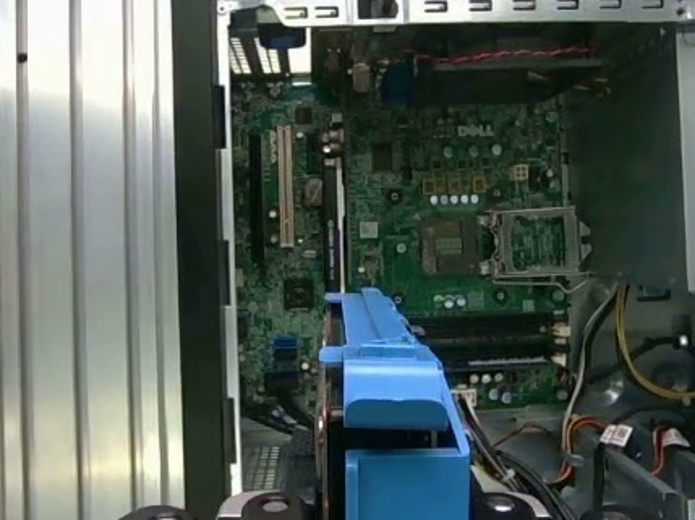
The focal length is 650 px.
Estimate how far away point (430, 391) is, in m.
0.117
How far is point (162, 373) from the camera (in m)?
0.478
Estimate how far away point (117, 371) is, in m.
0.476
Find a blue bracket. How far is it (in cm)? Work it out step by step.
Location: (409, 498)
Edges: (347, 449), (464, 436)
Size in the image = sqrt((464 - 347)**2 + (449 - 436)**2) = 118 px
True size ~ 2.2 cm
Distance from the camera = focal length * true size / size in the image = 650 * 2.2 / 118 = 12.1 cm
